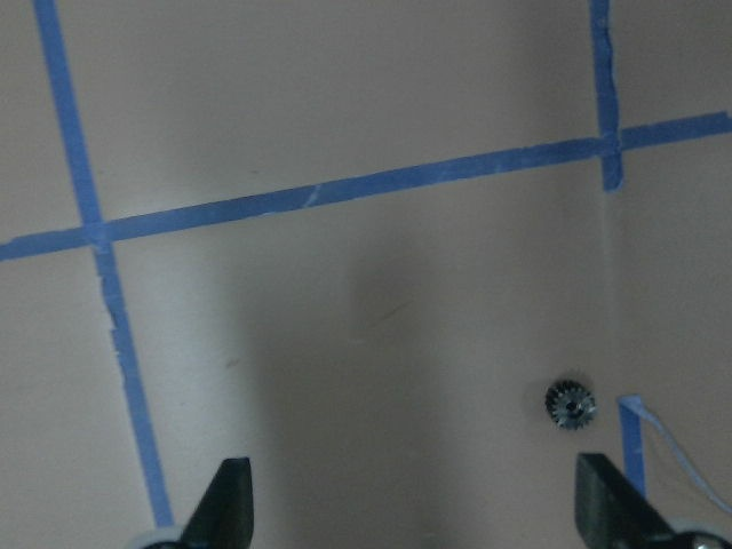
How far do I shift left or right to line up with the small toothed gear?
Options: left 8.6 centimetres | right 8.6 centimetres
right 8.6 centimetres
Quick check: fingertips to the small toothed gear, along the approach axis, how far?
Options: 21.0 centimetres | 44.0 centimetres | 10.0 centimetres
10.0 centimetres
